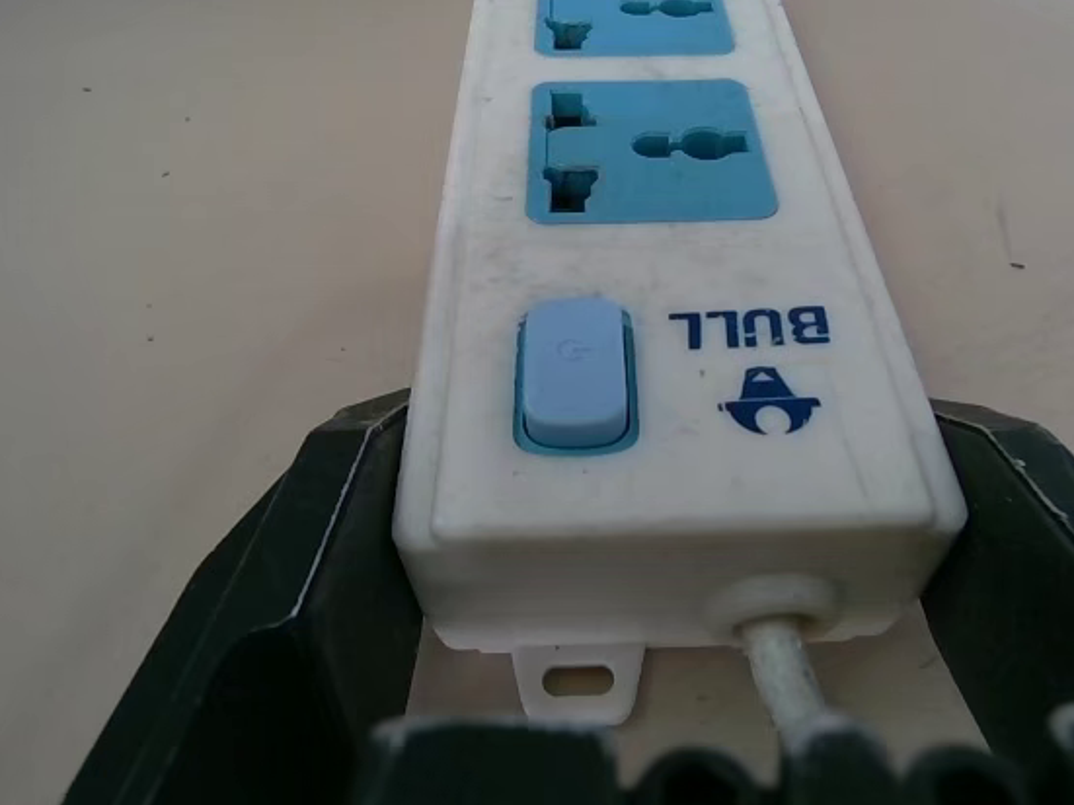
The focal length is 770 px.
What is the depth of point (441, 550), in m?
0.069
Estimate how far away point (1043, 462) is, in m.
0.070
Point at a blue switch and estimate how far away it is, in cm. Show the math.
Location: (572, 377)
Edges: (517, 374), (632, 374)
Apparent size = 632 - 517 = 115 px
Physical size: about 1.1 cm
Distance = focal length * physical size / apparent size = 770 * 1.1 / 115 = 7.4 cm
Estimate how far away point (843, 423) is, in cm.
7.5
